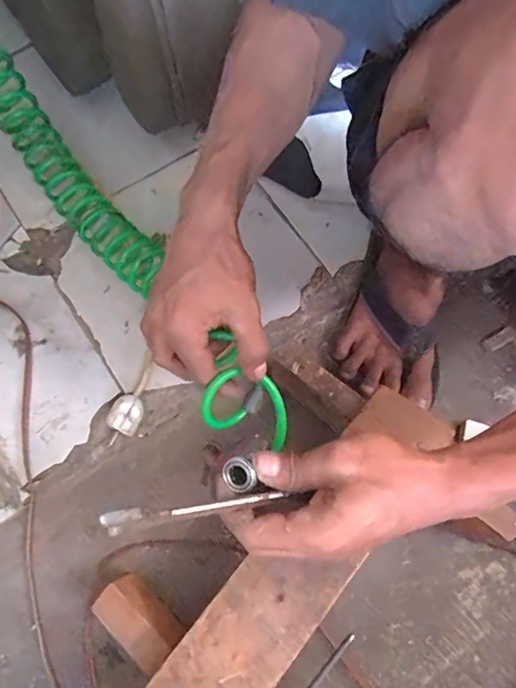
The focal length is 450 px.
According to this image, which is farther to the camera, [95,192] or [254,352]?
[95,192]

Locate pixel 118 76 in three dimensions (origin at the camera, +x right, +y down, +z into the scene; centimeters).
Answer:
(-15.8, -29.6, 52.0)

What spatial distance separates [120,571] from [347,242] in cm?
49.9

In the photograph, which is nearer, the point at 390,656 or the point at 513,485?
the point at 513,485

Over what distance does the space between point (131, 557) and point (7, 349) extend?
29.2cm

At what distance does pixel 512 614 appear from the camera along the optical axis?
0.481 m

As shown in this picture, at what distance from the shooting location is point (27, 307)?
0.546m

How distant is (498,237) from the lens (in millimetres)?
224

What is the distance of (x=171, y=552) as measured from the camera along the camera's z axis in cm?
48.2

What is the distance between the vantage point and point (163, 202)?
644mm

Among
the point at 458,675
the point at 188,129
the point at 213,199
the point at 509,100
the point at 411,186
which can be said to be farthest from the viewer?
the point at 188,129

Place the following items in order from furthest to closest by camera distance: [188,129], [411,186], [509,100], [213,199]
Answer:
[188,129] → [213,199] → [411,186] → [509,100]

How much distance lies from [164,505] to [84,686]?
0.196 m

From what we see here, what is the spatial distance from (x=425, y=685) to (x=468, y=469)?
334mm

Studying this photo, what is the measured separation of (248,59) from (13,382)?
420mm

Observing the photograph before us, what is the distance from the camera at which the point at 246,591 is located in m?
0.371

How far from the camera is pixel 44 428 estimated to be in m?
0.504

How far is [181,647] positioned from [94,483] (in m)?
0.214

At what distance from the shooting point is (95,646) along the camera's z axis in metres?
0.442

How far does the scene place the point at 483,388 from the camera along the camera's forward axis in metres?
0.577

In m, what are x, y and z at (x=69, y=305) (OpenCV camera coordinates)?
(-0.237, -0.047, 0.555)

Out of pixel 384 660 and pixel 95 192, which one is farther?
pixel 95 192

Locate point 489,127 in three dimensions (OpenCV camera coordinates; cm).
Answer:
(8.9, -8.4, 19.4)
